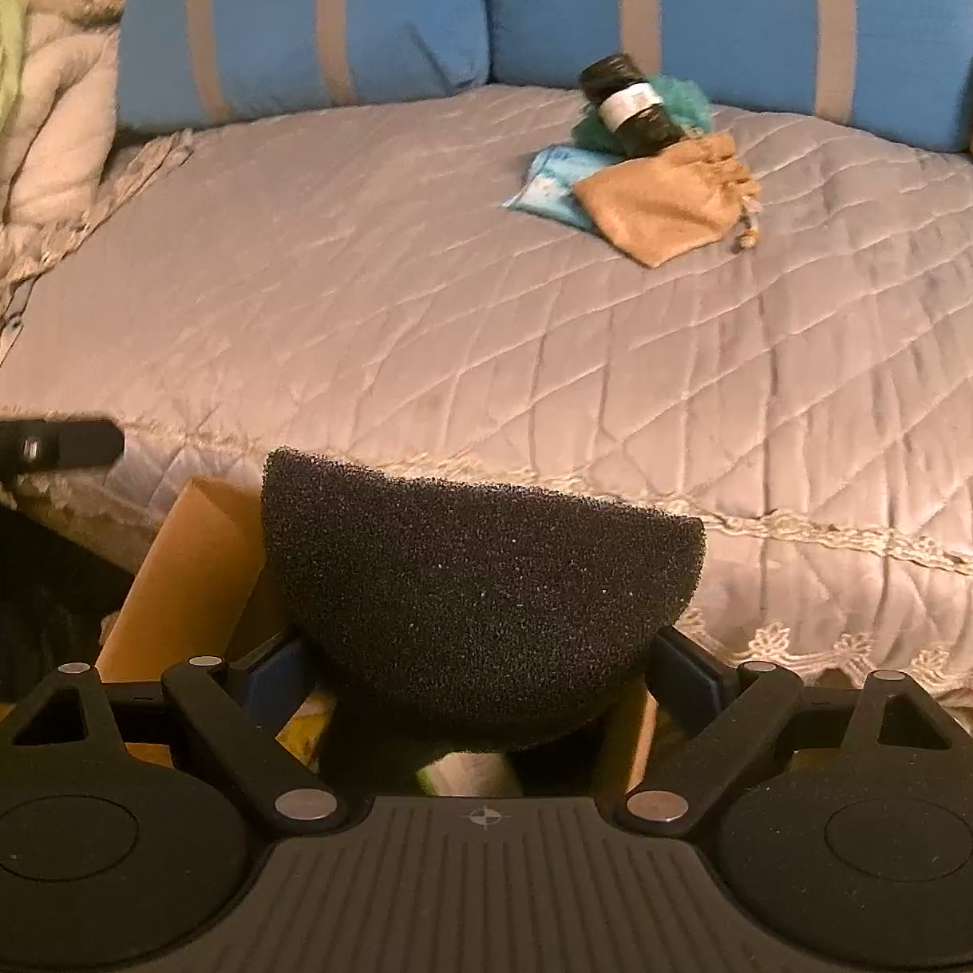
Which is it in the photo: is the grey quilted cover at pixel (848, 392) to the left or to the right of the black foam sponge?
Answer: Right.
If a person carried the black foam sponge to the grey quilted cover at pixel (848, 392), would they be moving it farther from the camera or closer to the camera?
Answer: Farther.
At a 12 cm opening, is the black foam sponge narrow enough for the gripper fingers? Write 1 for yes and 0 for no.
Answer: 1
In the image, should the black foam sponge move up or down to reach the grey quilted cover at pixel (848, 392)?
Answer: Up.
